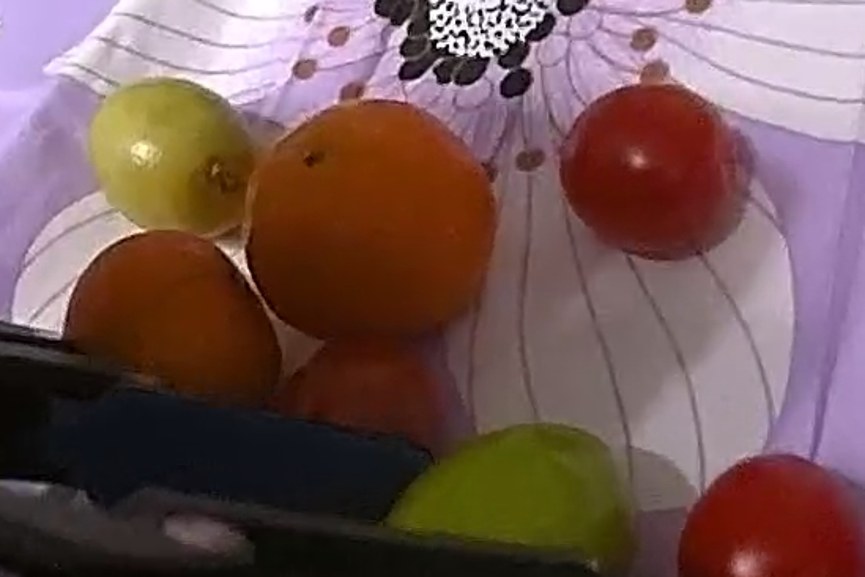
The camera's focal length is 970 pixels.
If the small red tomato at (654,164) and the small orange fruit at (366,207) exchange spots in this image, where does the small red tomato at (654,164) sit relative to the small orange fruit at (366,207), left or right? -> left
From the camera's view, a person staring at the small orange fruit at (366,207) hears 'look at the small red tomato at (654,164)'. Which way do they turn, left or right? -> right
